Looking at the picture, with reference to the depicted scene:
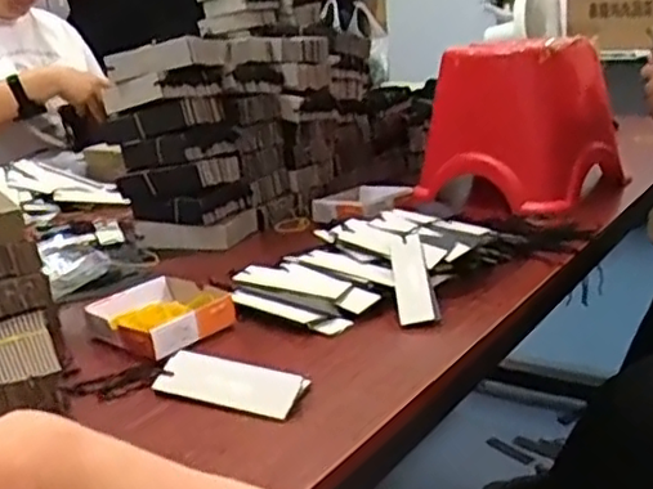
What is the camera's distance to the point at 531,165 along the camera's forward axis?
1.15 metres

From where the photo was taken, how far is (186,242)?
1068 mm

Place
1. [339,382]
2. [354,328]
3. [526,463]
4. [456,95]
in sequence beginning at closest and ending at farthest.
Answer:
1. [339,382]
2. [354,328]
3. [456,95]
4. [526,463]

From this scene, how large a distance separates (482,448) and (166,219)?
1126mm

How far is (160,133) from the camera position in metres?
1.05

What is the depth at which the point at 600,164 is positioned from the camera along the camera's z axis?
50.53 inches

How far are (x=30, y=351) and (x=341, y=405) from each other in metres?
0.27

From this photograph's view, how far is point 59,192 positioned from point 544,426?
125.9cm

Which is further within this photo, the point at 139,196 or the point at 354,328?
the point at 139,196

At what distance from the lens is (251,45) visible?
3.759ft

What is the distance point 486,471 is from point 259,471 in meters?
1.42

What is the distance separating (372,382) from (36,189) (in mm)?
916

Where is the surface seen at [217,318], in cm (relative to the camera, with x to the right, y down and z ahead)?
(-10.8, 7.3, 78.5)

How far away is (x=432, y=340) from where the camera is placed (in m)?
0.73

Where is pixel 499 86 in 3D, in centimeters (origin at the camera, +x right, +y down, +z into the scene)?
(25.1, -22.9, 113.9)

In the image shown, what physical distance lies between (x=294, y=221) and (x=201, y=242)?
0.17 m

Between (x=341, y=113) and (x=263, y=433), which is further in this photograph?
(x=341, y=113)

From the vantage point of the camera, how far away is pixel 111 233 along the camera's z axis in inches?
46.52

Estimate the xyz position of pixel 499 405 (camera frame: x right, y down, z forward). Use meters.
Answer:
(0.428, 0.401, 1.948)

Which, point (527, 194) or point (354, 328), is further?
point (527, 194)

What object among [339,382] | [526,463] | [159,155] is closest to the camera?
[339,382]

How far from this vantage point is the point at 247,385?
0.62 metres

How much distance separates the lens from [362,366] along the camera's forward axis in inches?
26.65
